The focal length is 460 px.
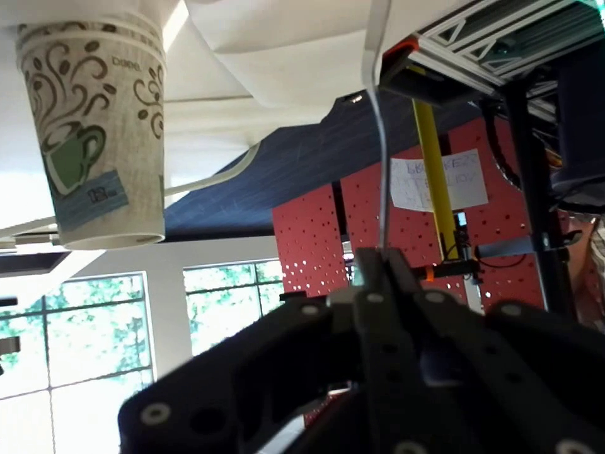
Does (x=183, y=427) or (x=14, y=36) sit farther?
(x=14, y=36)

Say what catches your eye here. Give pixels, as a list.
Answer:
- thin knife [381,138]

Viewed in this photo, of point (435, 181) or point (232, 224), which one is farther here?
point (232, 224)

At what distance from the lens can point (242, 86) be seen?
40.0 cm

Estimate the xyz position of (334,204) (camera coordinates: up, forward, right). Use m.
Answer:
(0.219, 4.520, 0.309)

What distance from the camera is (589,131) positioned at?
56.1 centimetres

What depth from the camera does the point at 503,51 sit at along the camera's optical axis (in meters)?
0.560

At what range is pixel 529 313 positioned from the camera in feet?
0.393

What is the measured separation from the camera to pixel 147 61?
0.282m

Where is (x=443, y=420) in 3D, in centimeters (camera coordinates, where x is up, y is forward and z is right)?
(-3.4, 8.1, 2.5)

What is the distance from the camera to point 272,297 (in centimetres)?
697.4

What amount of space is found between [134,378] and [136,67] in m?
6.235

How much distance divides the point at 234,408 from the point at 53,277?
1875mm

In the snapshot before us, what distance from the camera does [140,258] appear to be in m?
5.972

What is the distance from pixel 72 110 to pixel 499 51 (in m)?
0.494

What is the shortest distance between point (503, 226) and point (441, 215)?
182.6cm

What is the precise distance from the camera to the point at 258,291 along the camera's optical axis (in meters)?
6.855

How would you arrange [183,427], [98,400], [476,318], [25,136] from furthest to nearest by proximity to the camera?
[98,400] > [25,136] > [476,318] > [183,427]
